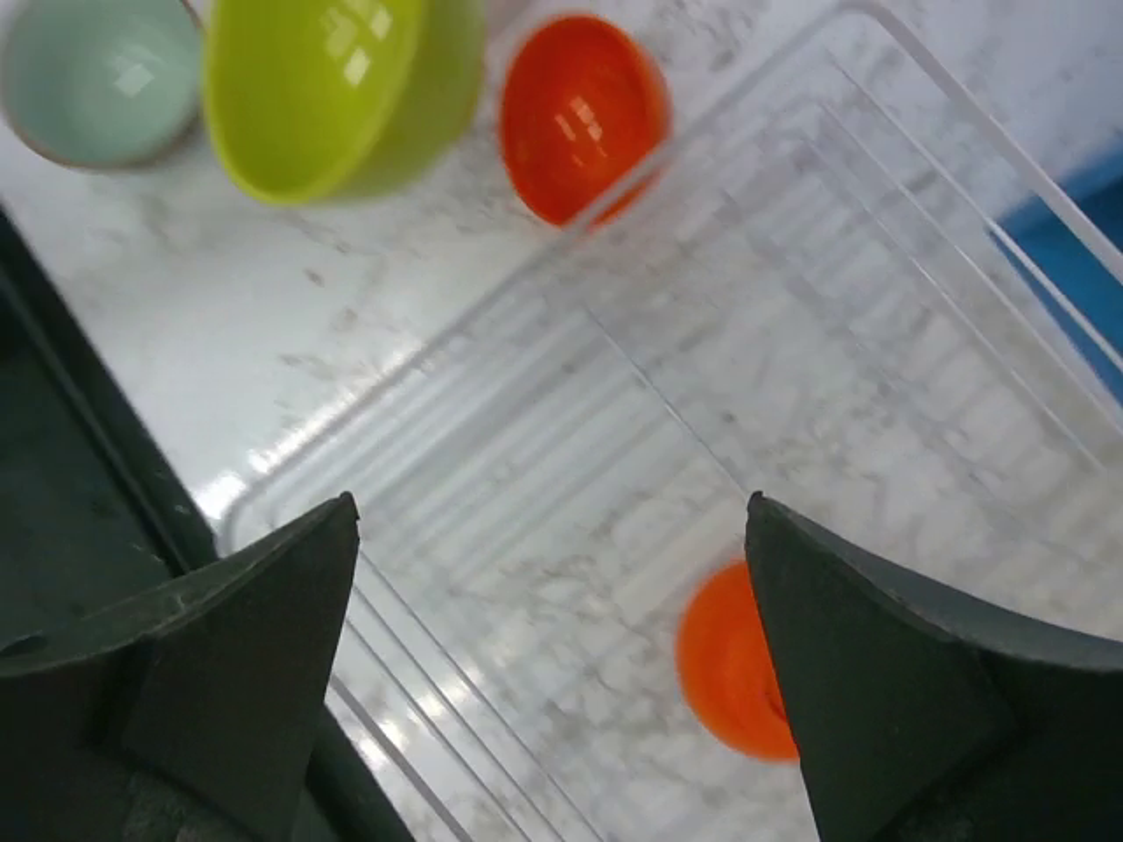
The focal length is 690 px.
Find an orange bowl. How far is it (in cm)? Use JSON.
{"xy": [727, 676], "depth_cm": 33.4}
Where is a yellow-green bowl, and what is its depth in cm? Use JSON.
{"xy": [334, 97], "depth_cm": 24.7}
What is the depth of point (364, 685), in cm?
41.2
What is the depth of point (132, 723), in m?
0.072
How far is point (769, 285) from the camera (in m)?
0.430
